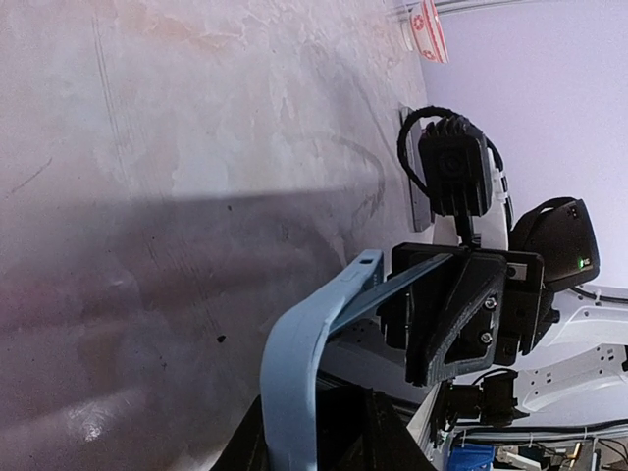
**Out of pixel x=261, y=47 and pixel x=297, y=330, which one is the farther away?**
Pixel x=261, y=47

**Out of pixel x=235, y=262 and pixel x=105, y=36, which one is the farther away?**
Pixel x=235, y=262

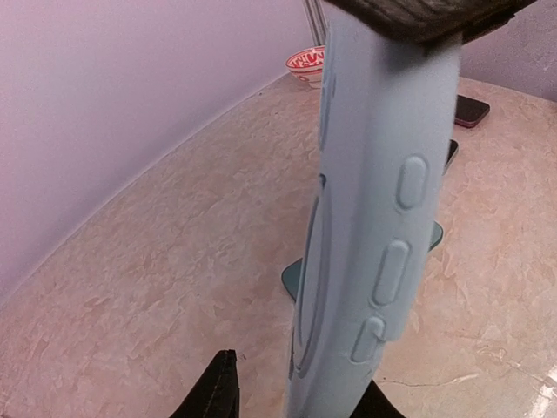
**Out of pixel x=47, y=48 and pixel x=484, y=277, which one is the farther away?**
Pixel x=47, y=48

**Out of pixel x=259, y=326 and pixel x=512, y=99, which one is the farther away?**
Pixel x=512, y=99

